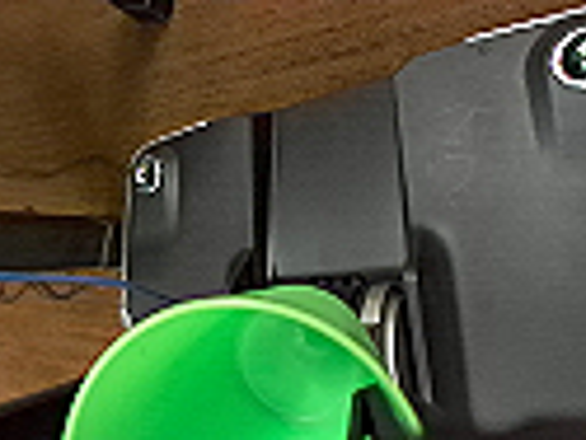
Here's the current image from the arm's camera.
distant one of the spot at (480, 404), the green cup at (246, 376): spot at (480, 404)
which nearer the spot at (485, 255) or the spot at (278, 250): spot at (485, 255)
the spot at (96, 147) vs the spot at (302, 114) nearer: spot at (302, 114)
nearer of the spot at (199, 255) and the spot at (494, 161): spot at (494, 161)
